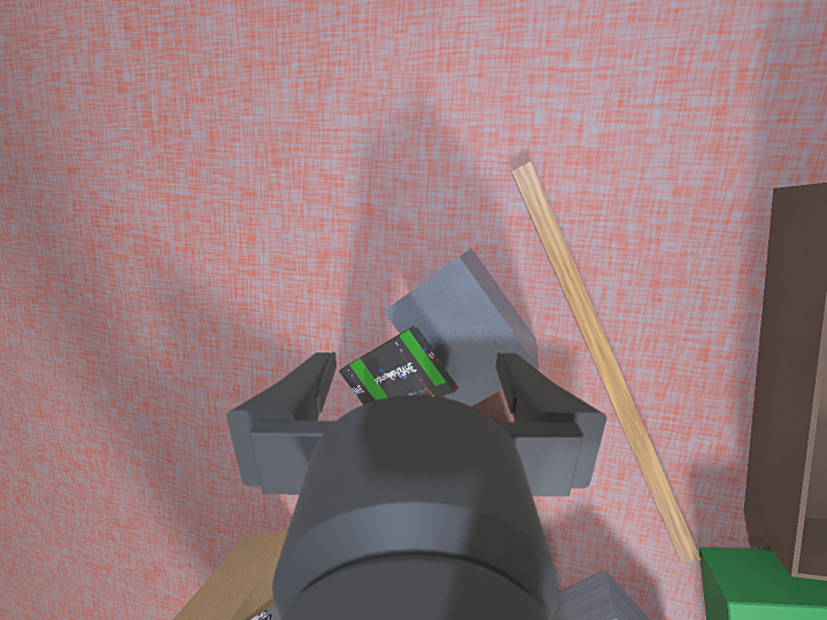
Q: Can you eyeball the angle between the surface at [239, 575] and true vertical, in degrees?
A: 0 deg.
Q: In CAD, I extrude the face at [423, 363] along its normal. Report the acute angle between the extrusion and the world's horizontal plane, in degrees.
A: 56 deg.
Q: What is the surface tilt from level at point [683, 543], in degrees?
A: 0 deg.
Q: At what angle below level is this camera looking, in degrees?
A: 70 deg.
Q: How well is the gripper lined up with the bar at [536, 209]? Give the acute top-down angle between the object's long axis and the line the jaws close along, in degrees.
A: 64 deg.
